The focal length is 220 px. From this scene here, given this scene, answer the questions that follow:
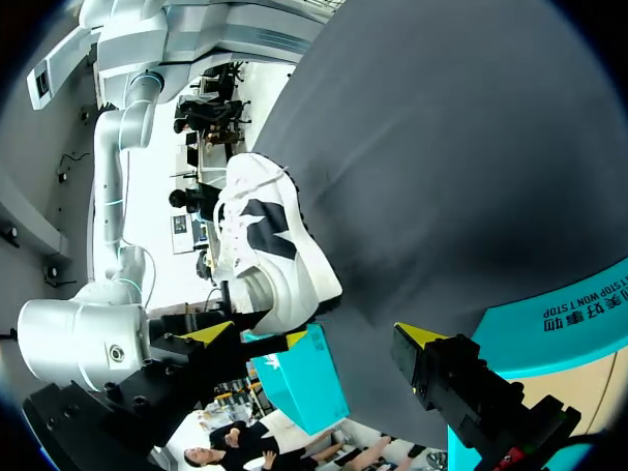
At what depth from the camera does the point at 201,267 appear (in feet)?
9.104

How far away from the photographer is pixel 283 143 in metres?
0.568

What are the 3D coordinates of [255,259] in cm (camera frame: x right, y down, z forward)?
(-7.0, 2.8, 25.2)

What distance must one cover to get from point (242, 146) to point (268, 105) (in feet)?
3.619

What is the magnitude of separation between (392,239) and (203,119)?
3.625 metres

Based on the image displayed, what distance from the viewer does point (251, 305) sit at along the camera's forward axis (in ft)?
0.835

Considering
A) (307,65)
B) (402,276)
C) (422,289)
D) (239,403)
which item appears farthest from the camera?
(239,403)

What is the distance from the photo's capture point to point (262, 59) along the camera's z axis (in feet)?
2.249

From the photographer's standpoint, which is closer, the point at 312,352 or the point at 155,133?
the point at 312,352

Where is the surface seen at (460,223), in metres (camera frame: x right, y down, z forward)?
(0.184, -0.017, 0.230)

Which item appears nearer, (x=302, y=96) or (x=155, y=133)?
(x=302, y=96)

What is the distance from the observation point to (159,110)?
3.091 meters

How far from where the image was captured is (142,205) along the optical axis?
2.655 m

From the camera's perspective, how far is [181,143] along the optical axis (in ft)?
10.623

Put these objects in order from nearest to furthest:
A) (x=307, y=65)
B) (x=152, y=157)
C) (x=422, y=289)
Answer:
1. (x=422, y=289)
2. (x=307, y=65)
3. (x=152, y=157)

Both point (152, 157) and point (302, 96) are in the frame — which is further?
point (152, 157)

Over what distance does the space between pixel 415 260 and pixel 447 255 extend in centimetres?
5.3

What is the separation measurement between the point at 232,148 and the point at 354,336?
417.4cm

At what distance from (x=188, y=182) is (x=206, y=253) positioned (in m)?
1.268

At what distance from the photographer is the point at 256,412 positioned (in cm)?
223.0

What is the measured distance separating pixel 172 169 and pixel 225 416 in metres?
4.058

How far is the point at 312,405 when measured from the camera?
1.414 feet

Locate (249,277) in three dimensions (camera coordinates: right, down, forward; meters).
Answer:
(-0.083, 0.054, 0.270)
